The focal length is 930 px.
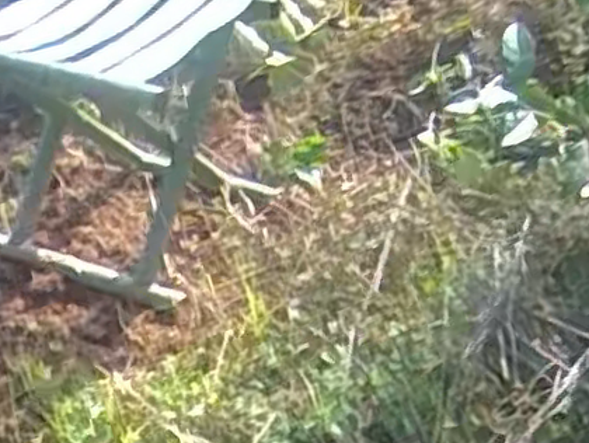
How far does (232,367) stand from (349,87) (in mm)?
507

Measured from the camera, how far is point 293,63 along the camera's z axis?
1.253 meters

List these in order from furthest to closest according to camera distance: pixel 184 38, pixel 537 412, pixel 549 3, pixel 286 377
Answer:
pixel 549 3, pixel 184 38, pixel 286 377, pixel 537 412

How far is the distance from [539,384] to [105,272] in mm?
466

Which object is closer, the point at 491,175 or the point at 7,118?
the point at 491,175

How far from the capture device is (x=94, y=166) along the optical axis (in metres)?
1.120

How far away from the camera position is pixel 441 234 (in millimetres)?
888

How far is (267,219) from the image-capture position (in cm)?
101.1

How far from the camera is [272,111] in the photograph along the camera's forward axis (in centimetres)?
117.7

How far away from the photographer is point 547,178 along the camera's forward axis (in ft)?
3.022

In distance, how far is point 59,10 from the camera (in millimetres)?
969

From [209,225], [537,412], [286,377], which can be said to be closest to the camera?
[537,412]

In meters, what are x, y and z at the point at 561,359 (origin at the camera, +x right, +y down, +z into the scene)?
(0.207, 0.107, 0.731)

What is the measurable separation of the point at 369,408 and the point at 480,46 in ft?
1.881

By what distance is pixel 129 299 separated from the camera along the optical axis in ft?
3.076

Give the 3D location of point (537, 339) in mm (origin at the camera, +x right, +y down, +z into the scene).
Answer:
(195, 95, 754)

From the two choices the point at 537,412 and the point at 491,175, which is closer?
the point at 537,412

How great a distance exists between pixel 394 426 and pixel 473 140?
410 mm

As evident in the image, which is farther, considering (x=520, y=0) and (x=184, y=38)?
(x=520, y=0)

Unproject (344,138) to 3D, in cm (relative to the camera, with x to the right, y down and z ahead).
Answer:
(6.0, -10.1, 113.1)

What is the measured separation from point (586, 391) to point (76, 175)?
64.5 centimetres

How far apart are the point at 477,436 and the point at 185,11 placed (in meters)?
0.512

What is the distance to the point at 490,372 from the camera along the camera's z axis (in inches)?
28.48
